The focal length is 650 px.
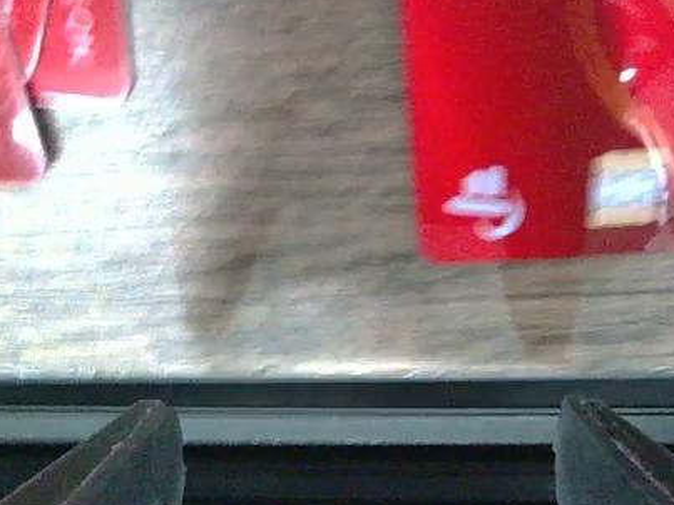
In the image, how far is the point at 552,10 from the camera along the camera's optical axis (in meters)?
0.069

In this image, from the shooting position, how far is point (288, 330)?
0.329 feet

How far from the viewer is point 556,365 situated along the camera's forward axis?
10.0cm

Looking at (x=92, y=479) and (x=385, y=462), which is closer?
(x=92, y=479)

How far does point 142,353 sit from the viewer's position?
105mm

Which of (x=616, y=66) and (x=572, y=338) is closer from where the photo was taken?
(x=616, y=66)

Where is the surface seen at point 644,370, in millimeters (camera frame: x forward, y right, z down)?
(99, 47, 18)

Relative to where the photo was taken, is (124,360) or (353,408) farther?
(353,408)

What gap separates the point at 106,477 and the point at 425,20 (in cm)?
6.3

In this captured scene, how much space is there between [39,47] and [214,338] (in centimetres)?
4.8

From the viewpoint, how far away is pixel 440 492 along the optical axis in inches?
5.29

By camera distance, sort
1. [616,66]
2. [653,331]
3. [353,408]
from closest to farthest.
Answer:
[616,66]
[653,331]
[353,408]

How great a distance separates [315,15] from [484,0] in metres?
0.019

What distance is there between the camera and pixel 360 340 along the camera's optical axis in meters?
0.100

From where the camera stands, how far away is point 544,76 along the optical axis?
7.4 cm

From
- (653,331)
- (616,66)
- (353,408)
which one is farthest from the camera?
(353,408)

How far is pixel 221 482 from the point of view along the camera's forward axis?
0.139 metres

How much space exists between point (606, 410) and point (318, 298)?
42mm

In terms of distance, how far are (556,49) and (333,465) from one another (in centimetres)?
9.8

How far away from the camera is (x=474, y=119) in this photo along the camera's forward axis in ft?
0.254

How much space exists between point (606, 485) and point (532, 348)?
0.022 meters

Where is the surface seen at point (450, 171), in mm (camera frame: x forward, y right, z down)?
(82, 14, -10)

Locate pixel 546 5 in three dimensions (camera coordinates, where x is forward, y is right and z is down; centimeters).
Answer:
(6.9, 2.3, -2.7)
